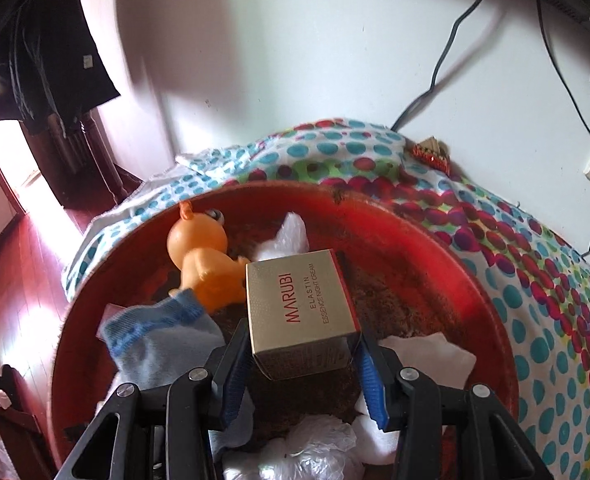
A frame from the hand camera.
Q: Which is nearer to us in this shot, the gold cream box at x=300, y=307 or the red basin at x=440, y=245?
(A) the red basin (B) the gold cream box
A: B
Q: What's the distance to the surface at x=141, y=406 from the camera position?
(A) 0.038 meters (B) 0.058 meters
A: B
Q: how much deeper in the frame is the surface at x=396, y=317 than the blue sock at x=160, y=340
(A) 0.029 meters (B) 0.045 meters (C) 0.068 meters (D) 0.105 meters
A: C
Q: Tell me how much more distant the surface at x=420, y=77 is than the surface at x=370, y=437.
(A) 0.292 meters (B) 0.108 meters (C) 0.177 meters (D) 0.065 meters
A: C
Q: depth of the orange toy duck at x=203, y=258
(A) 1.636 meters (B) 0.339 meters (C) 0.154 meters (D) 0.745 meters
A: C
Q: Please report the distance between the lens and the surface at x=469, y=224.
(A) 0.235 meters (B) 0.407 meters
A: A
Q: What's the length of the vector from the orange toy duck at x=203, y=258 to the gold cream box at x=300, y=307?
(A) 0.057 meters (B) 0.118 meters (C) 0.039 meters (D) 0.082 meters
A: D
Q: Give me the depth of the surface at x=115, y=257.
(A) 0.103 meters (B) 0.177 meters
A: B
